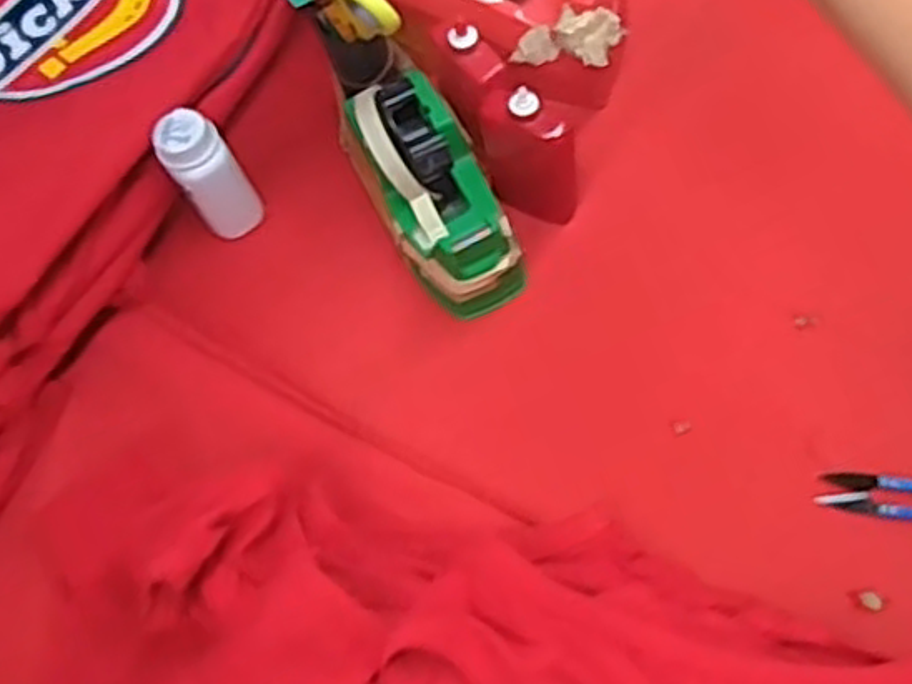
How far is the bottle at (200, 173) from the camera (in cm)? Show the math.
Edges: (167, 113), (248, 234)
Real size: about 9.3 cm
Size in pixels = sqrt((248 - 167)^2 + (234 - 113)^2) = 146 px
Focal length: about 1040 px
Distance from the camera = focal length * real size / size in pixels = 1040 * 9.3 / 146 = 66.2 cm
